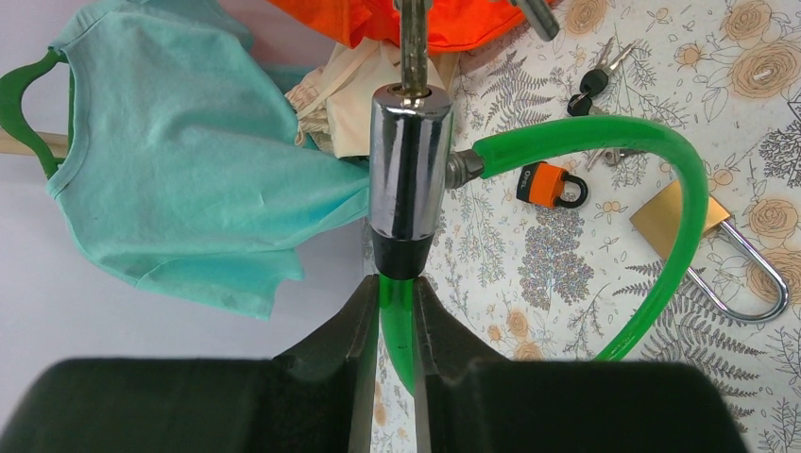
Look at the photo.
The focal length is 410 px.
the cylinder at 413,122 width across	2.1 centimeters
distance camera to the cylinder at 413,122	10.0 centimeters
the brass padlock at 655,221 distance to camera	32.9 centimeters
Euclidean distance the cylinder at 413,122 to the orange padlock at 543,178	34.6 centimeters
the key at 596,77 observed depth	37.8 centimeters
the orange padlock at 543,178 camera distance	41.4 centimeters
